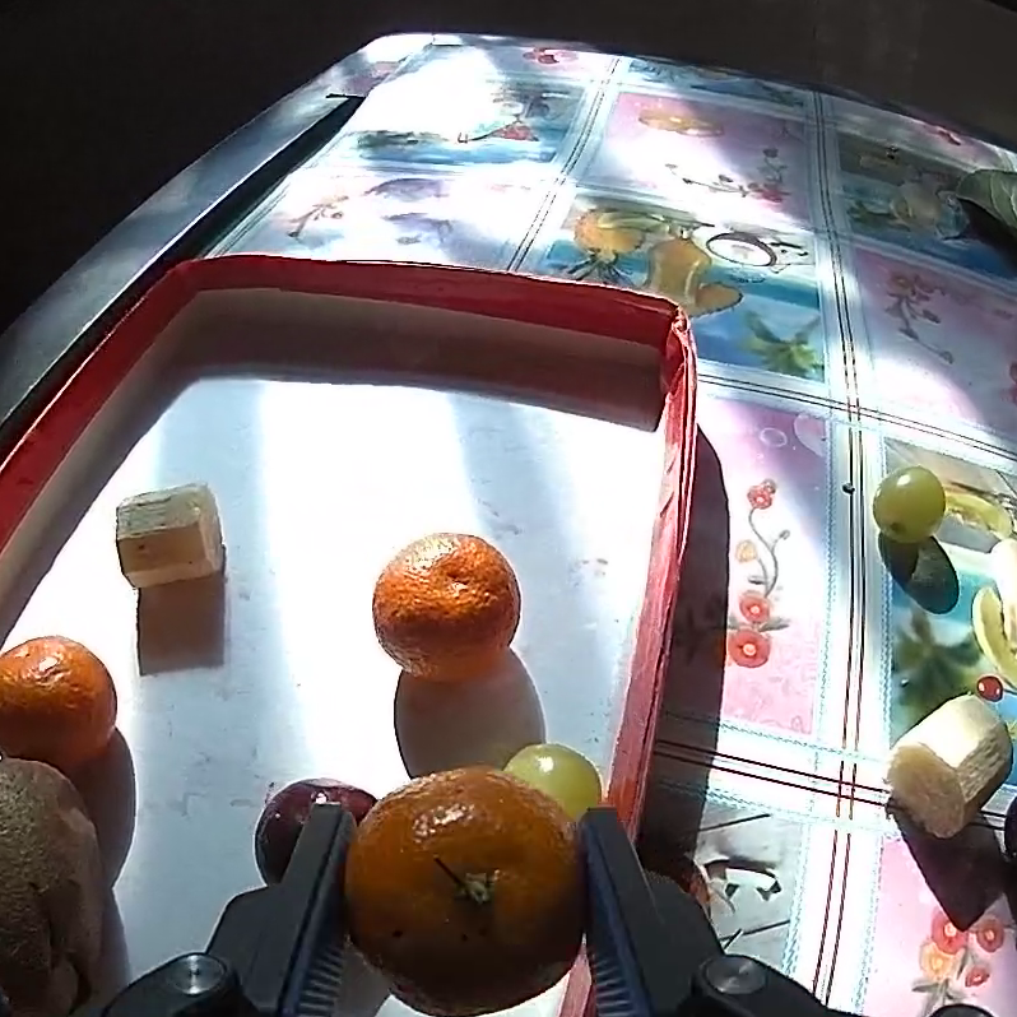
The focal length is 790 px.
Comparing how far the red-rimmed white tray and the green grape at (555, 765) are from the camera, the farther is the red-rimmed white tray.
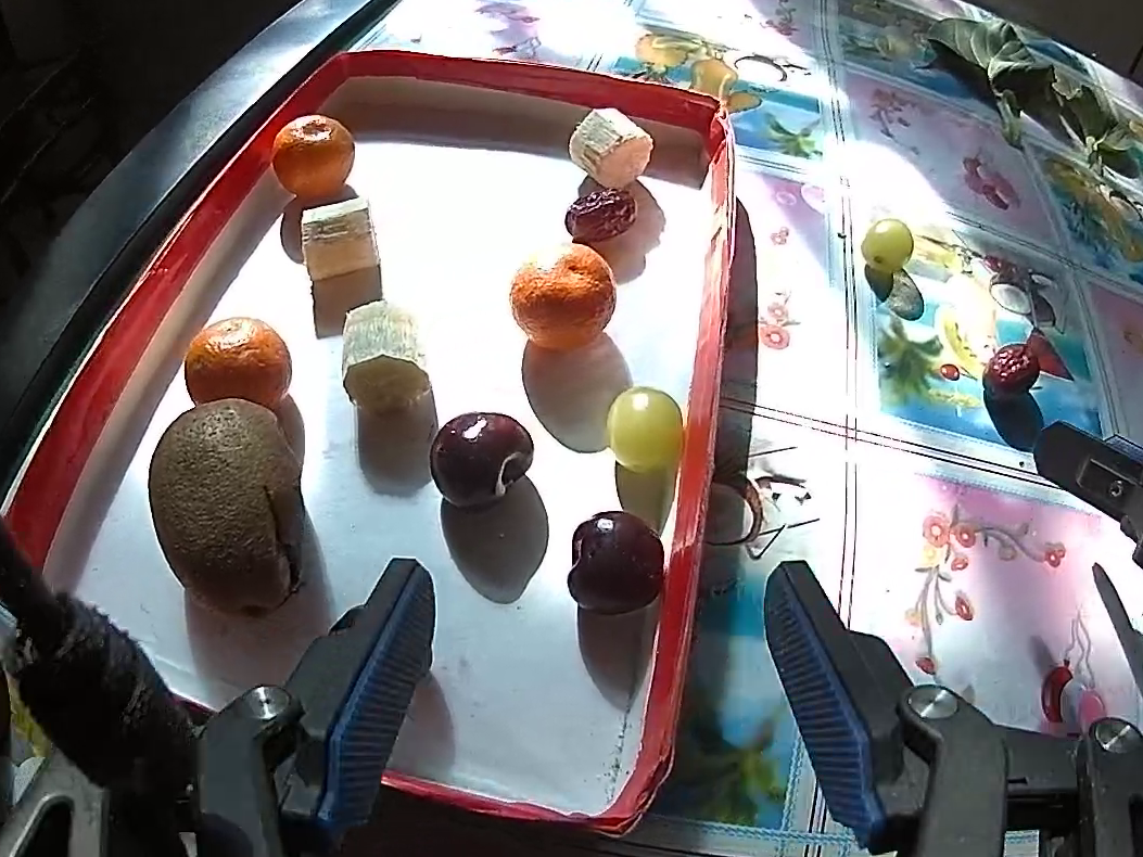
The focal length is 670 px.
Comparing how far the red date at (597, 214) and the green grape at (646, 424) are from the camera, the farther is the red date.
